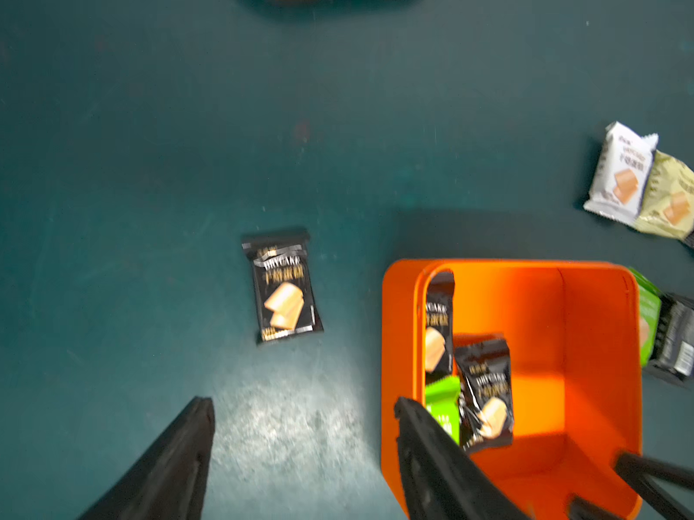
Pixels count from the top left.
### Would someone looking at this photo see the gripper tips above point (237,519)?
Yes.

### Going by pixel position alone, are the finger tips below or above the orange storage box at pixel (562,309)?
In the image, the finger tips are below the orange storage box at pixel (562,309).

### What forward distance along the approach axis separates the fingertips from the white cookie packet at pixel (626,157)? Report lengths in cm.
22.1 cm forward.

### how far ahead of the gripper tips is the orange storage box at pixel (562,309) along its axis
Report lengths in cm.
That'd be 15.7 cm.

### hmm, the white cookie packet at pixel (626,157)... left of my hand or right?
Right, judging by the image.

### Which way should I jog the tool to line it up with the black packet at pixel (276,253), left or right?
Confirmed: left.

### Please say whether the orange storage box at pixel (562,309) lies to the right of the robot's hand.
Yes

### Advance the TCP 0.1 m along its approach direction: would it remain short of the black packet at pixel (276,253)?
Yes

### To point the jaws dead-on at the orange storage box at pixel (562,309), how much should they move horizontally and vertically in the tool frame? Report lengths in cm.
You'd move 23.9 cm right and 7.8 cm down.

